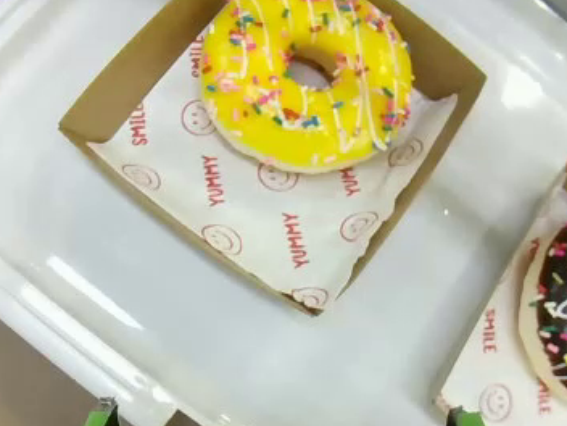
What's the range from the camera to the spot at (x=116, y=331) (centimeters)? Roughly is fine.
22 cm
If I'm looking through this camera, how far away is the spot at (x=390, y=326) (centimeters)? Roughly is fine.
24 cm
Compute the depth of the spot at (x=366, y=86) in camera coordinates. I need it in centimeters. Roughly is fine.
24 cm
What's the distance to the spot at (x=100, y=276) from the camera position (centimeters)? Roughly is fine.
23 cm
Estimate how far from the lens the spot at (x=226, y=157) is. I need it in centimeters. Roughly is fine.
25 cm
